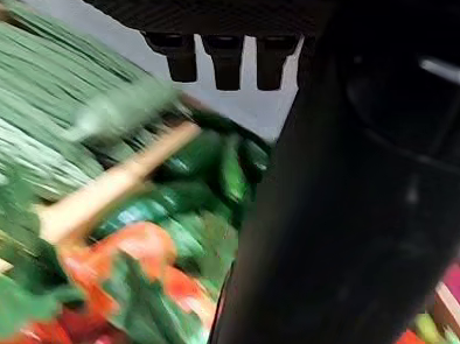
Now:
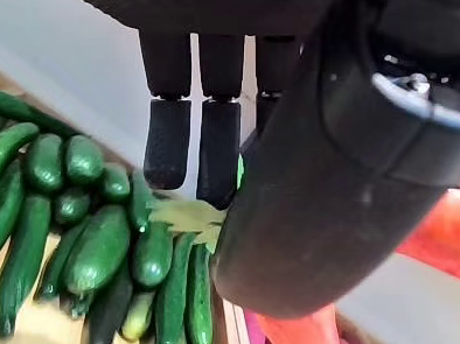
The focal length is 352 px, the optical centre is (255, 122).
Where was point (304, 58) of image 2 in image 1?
on the gripper
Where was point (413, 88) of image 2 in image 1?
moved
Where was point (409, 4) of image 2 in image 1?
on the gripper
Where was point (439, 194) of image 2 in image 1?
on the gripper
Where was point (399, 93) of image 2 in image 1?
moved
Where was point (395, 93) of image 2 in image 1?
moved
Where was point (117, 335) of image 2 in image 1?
hidden
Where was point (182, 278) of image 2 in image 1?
hidden
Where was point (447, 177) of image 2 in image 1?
on the gripper
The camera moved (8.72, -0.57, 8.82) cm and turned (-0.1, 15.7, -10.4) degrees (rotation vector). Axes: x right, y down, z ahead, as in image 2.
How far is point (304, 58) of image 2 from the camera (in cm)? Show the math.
Same point in image 1: it moves with the camera, so can't triangulate
Depth ~ 6.3 cm
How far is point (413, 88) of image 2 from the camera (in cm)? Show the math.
Same point in image 1: it moved, so can't triangulate
Depth ~ 5.4 cm
